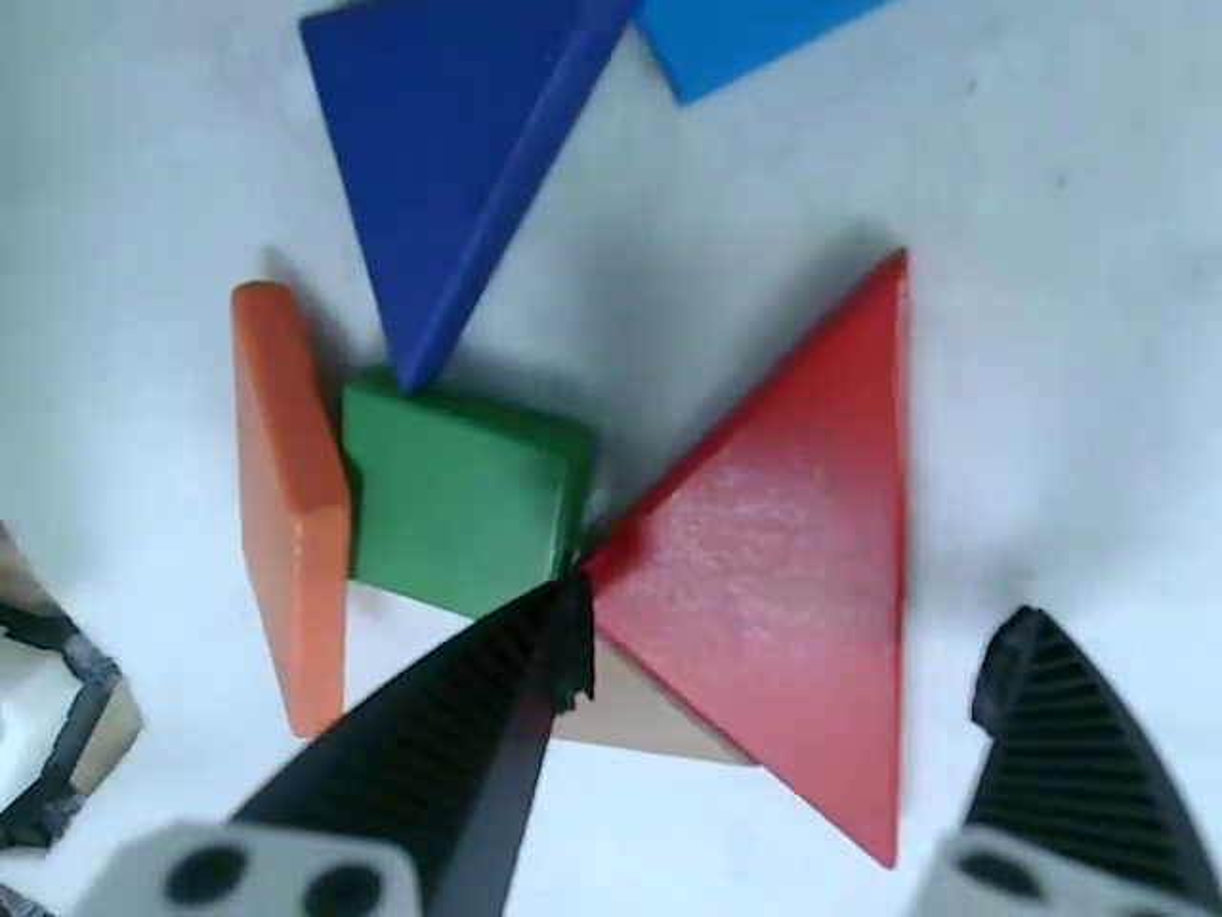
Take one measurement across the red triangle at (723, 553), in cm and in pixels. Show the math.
Real size ≈ 4.7 cm
Endpoints: (600, 550), (904, 559)
Size in pixels = sqrt((904 - 600)^2 + (559 - 550)^2) = 304 px
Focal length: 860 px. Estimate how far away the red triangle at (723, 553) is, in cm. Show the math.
Distance from the camera = focal length * real size / size in pixels = 860 * 4.7 / 304 = 13.3 cm
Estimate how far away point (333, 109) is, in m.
0.118
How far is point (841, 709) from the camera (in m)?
0.142
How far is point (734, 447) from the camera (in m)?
0.126
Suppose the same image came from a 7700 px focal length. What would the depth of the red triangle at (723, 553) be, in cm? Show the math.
Distance from the camera = focal length * real size / size in pixels = 7700 * 4.7 / 304 = 119.0 cm
